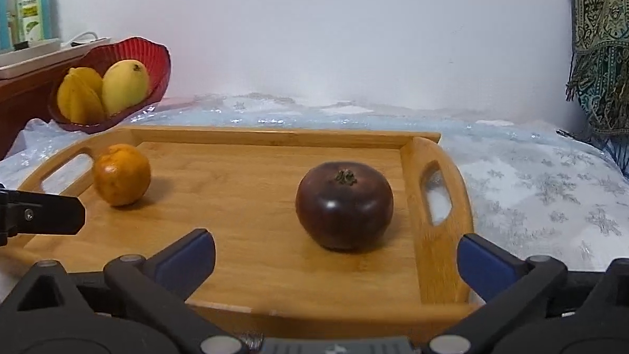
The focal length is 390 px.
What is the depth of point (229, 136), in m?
0.413
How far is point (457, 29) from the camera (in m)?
0.650
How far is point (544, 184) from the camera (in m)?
0.355
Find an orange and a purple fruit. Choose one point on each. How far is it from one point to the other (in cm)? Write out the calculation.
Orange: pixel (122, 174), depth ≈ 27.4 cm
Purple fruit: pixel (344, 206), depth ≈ 23.7 cm
Difference in the image plane ≈ 17.4 cm
Depth difference = 27.4 − 23.7 = 3.7 cm
Distance = √(difference in the image plane² + depth difference²) = √(17.4² + 3.7²) = 17.8 cm
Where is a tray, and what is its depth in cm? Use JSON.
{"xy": [247, 224], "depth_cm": 28.0}
